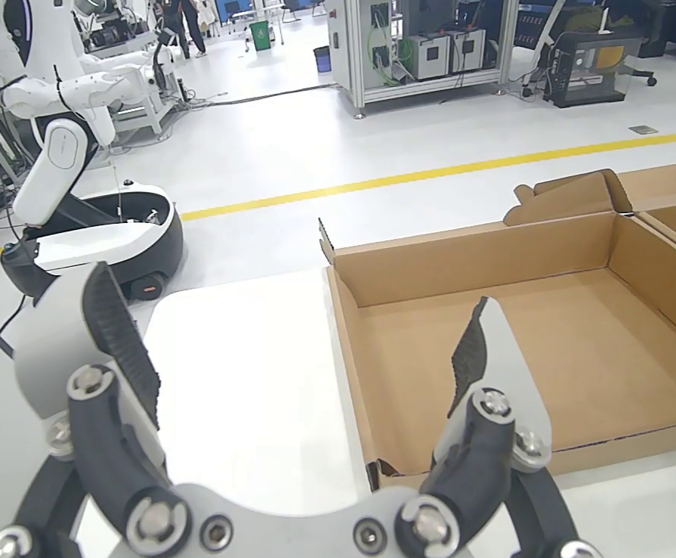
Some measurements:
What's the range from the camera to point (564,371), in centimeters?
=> 33.8 cm
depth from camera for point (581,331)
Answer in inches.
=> 14.6 in
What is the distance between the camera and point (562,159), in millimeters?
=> 2077 mm
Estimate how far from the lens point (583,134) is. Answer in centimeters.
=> 227.9 cm
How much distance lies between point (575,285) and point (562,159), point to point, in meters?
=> 2.025 m
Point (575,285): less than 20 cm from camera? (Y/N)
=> N
